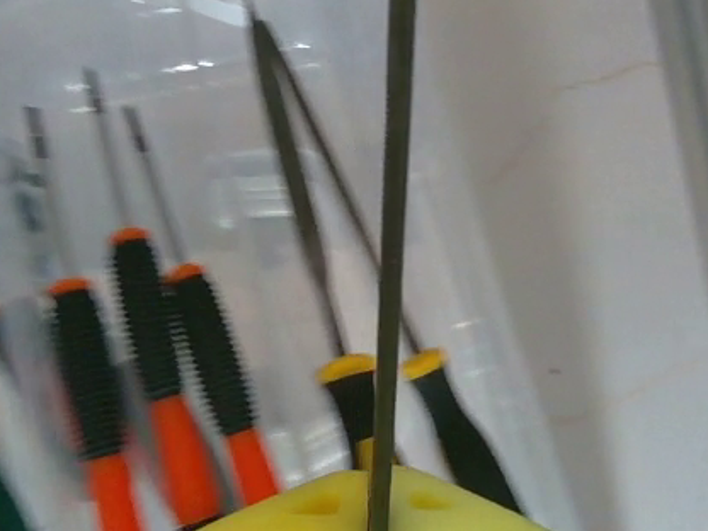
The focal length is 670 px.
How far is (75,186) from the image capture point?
0.962ft

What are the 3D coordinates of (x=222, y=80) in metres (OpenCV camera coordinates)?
(-0.061, -0.086, 0.313)

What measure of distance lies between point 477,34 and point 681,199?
0.14 m

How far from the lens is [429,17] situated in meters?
0.34

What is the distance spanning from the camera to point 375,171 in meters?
0.32

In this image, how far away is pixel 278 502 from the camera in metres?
0.08

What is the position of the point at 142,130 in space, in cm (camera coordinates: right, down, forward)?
(-9.5, -6.1, 30.2)

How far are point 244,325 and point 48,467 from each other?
9.6 centimetres

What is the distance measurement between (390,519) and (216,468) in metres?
0.11

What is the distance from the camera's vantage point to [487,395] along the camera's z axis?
302 mm

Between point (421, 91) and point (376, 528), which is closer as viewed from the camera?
point (376, 528)

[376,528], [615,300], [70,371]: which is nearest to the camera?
[376,528]

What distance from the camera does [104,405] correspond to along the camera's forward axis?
6.67 inches

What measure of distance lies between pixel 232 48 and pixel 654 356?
25.0 cm

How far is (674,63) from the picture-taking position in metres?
0.37

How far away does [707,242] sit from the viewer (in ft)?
1.13

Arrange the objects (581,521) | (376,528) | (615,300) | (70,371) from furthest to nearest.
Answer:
(615,300) → (581,521) → (70,371) → (376,528)

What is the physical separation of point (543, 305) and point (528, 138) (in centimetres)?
8.4

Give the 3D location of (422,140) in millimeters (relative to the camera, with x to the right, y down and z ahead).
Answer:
(33, -60, 323)

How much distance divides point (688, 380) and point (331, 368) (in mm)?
220

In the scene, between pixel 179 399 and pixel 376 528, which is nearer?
pixel 376 528

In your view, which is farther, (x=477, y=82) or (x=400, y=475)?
(x=477, y=82)

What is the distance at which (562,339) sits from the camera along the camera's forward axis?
0.31 m
